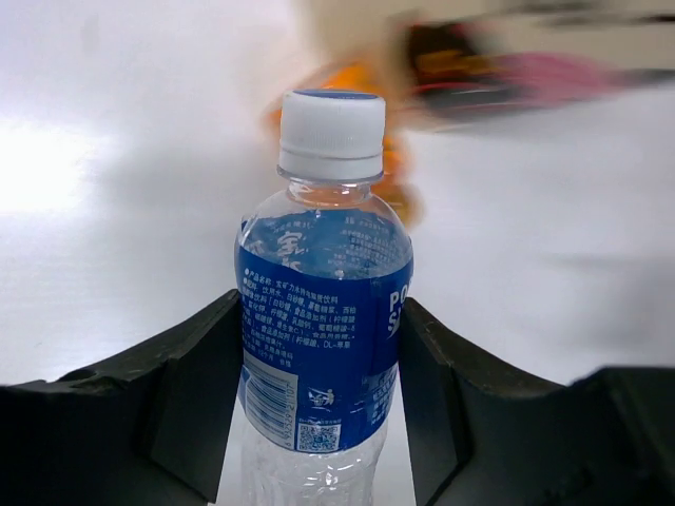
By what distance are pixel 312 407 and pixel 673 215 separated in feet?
1.956

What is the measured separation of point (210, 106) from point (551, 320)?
0.399 metres

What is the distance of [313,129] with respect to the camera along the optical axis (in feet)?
0.355

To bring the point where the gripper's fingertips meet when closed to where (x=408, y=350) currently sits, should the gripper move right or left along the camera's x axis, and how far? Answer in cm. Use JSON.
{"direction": "right", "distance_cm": 2.7}

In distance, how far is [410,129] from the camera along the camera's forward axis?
0.332m

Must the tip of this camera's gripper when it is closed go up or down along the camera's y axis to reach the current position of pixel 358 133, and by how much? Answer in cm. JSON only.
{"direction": "up", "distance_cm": 4.9}

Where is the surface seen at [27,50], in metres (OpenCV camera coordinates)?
(-0.165, -0.110, 0.219)

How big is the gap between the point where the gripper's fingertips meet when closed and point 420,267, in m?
0.222

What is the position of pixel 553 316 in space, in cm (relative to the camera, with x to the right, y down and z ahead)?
(23.4, 6.5, 44.7)

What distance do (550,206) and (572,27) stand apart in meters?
0.170

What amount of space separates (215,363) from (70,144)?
0.195 metres

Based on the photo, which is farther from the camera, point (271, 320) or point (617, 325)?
point (617, 325)

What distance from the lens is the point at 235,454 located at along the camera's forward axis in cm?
30.7

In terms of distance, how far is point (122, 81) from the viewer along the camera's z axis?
24.0cm

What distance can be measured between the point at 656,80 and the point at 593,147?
12.5 centimetres

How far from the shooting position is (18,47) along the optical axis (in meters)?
0.217

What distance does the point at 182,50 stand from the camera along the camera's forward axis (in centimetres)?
25.1

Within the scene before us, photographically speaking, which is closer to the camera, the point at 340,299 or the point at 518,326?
the point at 340,299

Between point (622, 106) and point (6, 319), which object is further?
point (622, 106)

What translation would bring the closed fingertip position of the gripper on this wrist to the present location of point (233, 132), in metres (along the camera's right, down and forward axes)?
(-0.062, -0.099, 0.123)

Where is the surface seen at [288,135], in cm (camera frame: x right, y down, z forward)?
(-1.3, -3.3, 11.3)

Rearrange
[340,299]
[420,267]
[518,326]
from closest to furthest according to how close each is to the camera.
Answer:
1. [340,299]
2. [420,267]
3. [518,326]

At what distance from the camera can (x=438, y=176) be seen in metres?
0.351

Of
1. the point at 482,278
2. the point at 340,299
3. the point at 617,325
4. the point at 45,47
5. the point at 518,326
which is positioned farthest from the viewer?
the point at 617,325

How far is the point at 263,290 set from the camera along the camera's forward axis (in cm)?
11.7

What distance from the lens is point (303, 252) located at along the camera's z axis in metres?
0.112

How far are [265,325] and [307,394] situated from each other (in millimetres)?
25
